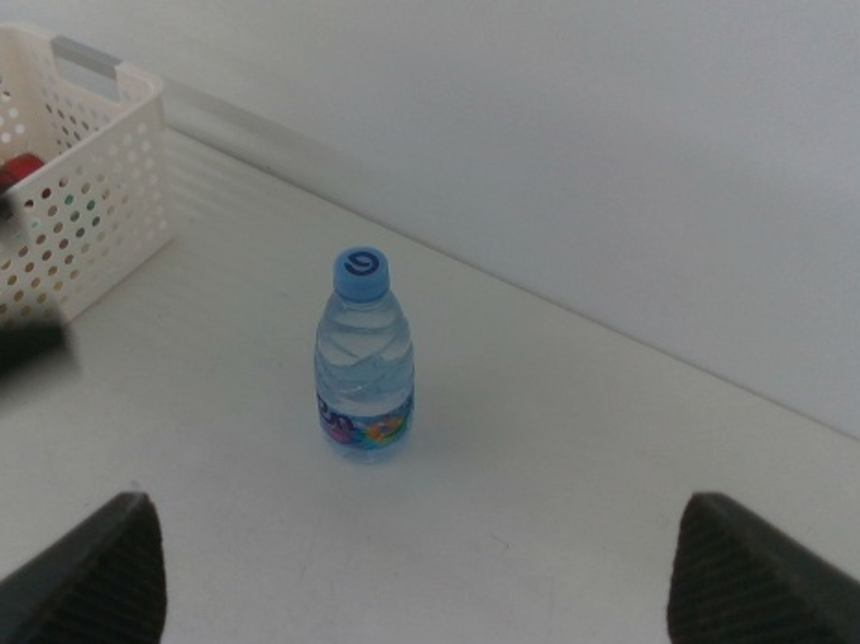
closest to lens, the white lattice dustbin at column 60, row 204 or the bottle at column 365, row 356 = the bottle
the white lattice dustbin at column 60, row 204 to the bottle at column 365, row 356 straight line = 25 cm
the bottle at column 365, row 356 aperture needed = 6 cm
